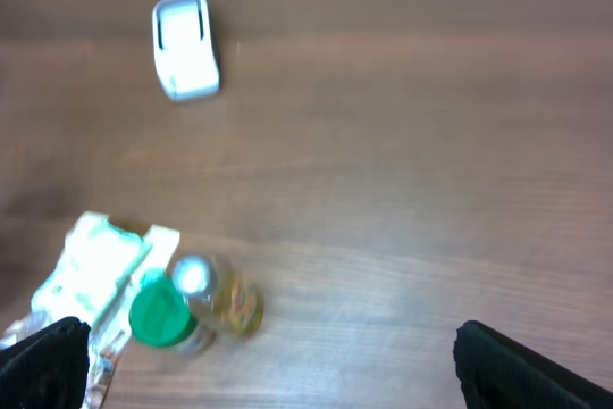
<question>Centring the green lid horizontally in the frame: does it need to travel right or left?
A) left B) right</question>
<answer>B</answer>
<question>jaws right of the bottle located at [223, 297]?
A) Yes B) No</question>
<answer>A</answer>
